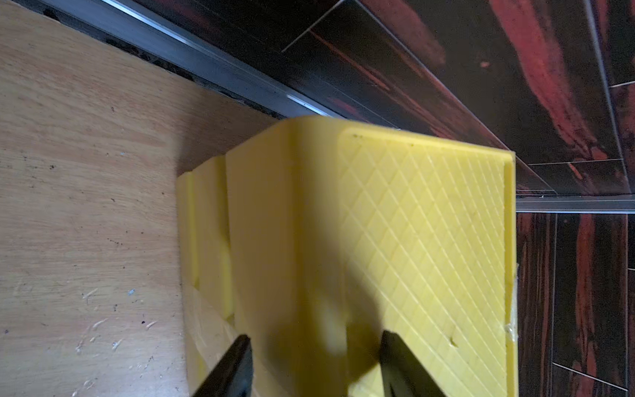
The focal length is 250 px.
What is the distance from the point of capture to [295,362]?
0.248ft

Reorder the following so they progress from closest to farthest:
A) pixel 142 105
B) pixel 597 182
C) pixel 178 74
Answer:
pixel 142 105
pixel 178 74
pixel 597 182

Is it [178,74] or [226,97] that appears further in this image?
[226,97]

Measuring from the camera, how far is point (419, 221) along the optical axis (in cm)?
10.7

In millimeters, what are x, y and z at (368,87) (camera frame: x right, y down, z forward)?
(63, -128, 313)

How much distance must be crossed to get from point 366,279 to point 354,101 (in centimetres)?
30.6

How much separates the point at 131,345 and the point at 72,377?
0.041 m

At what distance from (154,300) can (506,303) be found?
0.945ft

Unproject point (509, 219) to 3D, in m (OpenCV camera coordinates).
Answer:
(0.127, 0.013, 0.167)

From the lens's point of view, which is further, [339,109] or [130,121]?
[339,109]

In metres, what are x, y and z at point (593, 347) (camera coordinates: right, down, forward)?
(0.647, 0.329, 0.587)

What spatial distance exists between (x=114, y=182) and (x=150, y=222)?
0.044 meters

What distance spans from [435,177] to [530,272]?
789 millimetres

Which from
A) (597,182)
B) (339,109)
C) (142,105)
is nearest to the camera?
(142,105)

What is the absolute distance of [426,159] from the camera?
112 millimetres

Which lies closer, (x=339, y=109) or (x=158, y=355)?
(x=158, y=355)

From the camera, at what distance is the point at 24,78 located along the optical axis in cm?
18.6

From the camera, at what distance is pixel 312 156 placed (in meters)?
0.078

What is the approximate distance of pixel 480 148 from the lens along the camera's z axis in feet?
0.482

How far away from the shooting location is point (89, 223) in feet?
0.673

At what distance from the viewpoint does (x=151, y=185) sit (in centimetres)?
23.4

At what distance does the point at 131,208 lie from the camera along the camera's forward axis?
8.78 inches

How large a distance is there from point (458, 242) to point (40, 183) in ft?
0.968
